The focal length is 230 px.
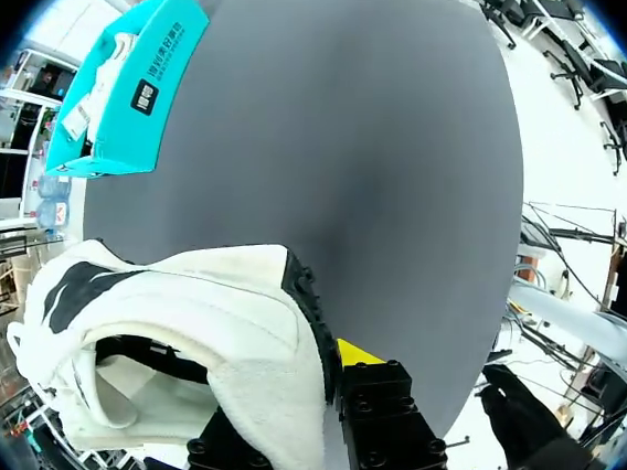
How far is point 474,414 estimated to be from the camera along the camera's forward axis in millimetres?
1075

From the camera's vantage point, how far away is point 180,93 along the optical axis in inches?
13.58

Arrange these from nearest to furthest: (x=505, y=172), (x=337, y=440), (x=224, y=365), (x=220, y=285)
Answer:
(x=224, y=365), (x=220, y=285), (x=505, y=172), (x=337, y=440)

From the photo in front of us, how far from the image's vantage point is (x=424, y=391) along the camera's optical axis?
338mm

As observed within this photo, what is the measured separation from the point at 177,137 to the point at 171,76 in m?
0.14

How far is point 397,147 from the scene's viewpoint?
1.057 feet

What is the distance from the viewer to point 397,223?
32.9 centimetres

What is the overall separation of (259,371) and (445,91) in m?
0.46

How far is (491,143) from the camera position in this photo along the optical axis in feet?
1.00

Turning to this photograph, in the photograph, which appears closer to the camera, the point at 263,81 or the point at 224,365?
the point at 224,365

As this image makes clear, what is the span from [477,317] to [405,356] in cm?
15.1

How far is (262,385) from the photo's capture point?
6.0 centimetres

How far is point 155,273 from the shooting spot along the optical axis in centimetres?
8.3

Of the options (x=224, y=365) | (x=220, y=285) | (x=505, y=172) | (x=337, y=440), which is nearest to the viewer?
(x=224, y=365)

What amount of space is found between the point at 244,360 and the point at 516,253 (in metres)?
0.47

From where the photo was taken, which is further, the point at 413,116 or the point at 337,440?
the point at 337,440

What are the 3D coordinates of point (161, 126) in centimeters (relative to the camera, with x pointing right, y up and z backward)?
(-28.7, 21.2, -33.9)

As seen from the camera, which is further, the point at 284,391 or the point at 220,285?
the point at 220,285

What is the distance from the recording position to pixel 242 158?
34.2cm

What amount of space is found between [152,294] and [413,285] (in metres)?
0.34

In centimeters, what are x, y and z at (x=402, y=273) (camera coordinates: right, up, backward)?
(13.5, -5.6, -33.2)

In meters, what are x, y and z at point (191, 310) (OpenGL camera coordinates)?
(-0.043, -0.026, -0.071)

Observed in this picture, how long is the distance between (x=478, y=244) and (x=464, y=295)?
8.9 centimetres
